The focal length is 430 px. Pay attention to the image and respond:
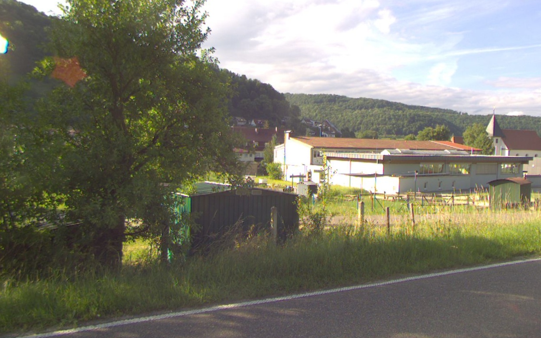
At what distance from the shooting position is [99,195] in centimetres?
612

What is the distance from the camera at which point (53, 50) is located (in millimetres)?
5436

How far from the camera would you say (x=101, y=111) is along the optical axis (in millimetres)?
7256

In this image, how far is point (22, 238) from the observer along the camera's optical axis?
246 inches

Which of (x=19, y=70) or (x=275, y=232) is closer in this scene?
(x=19, y=70)

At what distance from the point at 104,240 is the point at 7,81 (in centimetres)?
281

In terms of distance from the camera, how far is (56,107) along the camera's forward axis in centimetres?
584

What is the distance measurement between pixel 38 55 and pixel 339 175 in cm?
6123

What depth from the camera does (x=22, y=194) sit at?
21.0 ft

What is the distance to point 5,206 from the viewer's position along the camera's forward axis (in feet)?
20.9

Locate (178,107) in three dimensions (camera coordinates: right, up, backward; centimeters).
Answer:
(-170, 110, -793)

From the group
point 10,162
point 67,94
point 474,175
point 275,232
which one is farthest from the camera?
point 474,175

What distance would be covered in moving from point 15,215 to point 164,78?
2.96 metres

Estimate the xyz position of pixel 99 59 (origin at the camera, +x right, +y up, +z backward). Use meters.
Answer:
(-2.52, 1.55, -6.30)

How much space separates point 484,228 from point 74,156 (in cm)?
848

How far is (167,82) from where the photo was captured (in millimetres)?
6317

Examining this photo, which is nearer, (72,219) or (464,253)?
(72,219)

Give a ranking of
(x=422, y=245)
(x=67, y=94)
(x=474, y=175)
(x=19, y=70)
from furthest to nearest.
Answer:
(x=474, y=175)
(x=422, y=245)
(x=19, y=70)
(x=67, y=94)

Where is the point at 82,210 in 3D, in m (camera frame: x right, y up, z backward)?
(-2.21, -0.46, -5.02)

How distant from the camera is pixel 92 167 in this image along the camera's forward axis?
18.7 ft

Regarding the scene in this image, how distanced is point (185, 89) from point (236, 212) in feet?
10.1

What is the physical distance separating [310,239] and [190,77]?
328 centimetres
